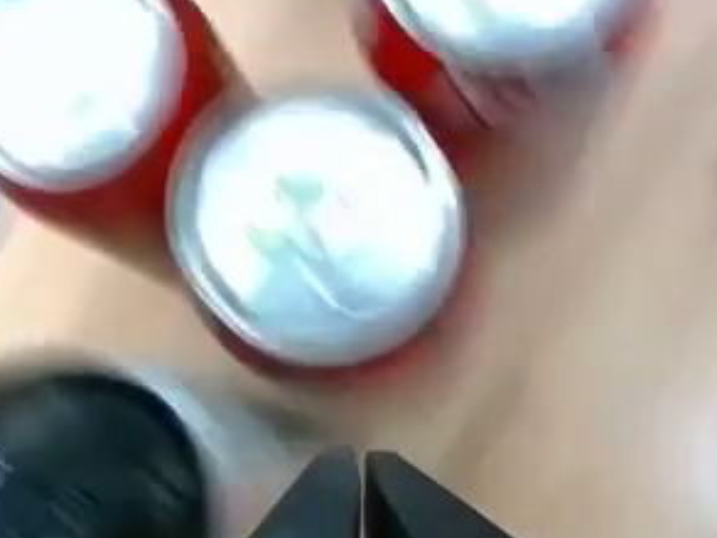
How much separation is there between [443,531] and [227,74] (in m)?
0.136

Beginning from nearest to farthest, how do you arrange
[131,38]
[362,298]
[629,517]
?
1. [362,298]
2. [131,38]
3. [629,517]

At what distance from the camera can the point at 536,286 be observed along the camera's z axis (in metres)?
0.271

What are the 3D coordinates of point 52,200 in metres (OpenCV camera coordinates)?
(-0.067, -0.015, 0.170)

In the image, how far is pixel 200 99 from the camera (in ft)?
0.570

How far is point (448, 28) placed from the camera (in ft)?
0.515

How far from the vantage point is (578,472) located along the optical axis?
11.66 inches

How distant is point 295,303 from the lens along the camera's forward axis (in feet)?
0.496

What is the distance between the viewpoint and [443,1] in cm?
15.8

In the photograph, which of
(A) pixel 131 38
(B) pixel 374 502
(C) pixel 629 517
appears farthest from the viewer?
(C) pixel 629 517

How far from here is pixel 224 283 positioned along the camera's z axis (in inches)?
6.07

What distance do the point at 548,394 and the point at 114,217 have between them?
0.616ft

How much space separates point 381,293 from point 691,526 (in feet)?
0.653

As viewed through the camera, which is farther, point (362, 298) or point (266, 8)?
point (266, 8)

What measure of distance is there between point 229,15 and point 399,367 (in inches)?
7.66

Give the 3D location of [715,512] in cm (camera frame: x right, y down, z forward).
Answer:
(12.6, 8.7, 28.7)

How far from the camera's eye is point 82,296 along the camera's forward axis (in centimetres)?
29.2

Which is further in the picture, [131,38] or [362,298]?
[131,38]

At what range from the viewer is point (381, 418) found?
0.267m

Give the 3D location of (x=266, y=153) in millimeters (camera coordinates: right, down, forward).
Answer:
(-19, -23, 159)

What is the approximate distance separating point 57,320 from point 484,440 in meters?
0.168

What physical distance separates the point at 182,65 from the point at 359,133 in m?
0.042

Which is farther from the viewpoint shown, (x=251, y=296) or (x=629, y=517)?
(x=629, y=517)
